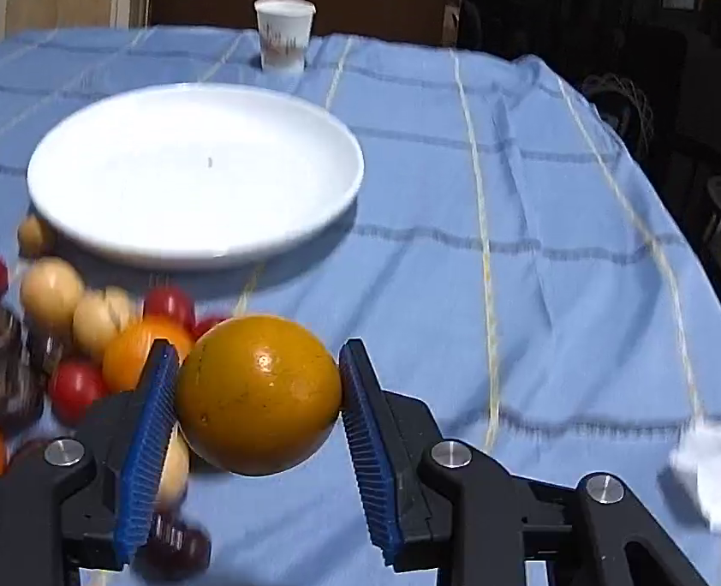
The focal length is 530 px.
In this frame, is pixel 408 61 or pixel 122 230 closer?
pixel 122 230

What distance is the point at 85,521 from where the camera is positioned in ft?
0.199

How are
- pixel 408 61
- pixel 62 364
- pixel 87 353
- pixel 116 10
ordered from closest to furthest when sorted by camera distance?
pixel 62 364 → pixel 87 353 → pixel 408 61 → pixel 116 10

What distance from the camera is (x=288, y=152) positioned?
43.0cm

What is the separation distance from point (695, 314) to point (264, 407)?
0.351 metres

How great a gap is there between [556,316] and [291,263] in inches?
7.06

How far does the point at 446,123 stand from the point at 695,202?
1.368 m

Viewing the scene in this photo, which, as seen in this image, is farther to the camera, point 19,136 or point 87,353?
point 19,136

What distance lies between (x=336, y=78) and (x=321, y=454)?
0.483 metres

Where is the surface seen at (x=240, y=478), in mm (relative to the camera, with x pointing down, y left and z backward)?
(87, 52, -231)

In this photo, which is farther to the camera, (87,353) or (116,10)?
(116,10)

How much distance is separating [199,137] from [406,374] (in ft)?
0.942

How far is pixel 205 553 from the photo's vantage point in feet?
0.605

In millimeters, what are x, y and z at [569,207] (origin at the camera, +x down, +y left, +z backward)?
(-68, -186, -436)

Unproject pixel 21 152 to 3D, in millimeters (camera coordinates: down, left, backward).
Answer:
(-125, 311, -402)

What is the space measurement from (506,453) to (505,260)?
162 mm

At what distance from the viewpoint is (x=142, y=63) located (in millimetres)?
588

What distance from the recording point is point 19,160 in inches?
15.43

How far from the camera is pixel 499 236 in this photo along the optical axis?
1.297 ft

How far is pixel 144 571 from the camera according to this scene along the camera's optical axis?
18.6cm

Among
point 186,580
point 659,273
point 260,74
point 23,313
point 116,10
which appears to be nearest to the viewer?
point 186,580

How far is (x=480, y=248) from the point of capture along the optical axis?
0.382 metres

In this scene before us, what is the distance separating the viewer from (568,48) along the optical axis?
4.024ft
